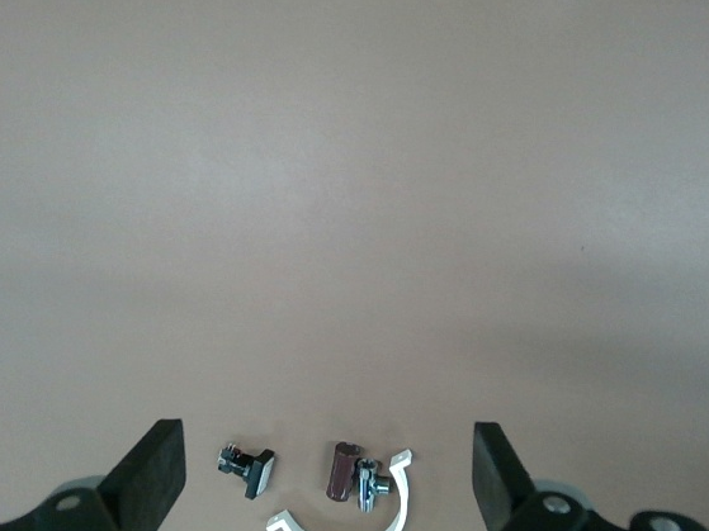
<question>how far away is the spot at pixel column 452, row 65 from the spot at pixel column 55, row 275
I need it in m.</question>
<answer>0.542</answer>
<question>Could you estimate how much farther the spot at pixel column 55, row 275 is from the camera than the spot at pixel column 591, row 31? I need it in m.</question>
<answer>0.100</answer>
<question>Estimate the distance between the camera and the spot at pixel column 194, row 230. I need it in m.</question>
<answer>0.590</answer>
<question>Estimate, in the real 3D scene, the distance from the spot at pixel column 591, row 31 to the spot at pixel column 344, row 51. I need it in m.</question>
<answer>0.266</answer>
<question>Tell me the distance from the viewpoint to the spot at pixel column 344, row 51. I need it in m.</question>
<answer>0.548</answer>
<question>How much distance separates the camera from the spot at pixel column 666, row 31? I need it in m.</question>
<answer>0.507</answer>
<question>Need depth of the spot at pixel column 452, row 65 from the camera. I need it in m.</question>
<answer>0.536</answer>
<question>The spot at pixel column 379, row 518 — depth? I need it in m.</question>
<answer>0.599</answer>
